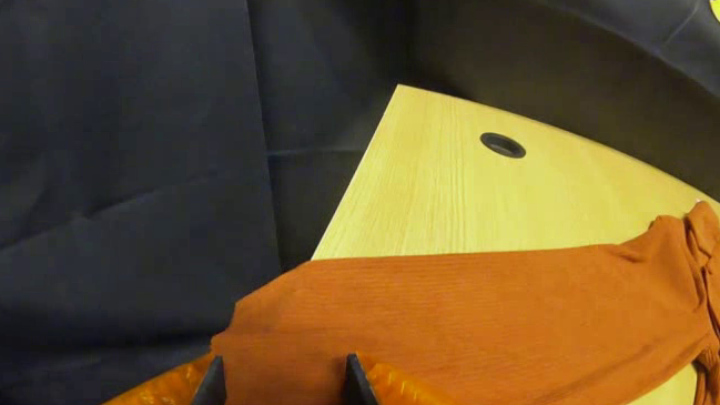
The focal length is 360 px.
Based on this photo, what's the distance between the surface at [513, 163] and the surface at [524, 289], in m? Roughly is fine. 0.18 metres
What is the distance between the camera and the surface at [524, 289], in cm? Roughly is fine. 20 centimetres
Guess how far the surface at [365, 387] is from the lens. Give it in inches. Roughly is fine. 4 inches
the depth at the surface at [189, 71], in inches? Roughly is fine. 15 inches
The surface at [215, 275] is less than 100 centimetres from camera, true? Yes
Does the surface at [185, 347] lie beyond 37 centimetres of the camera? Yes
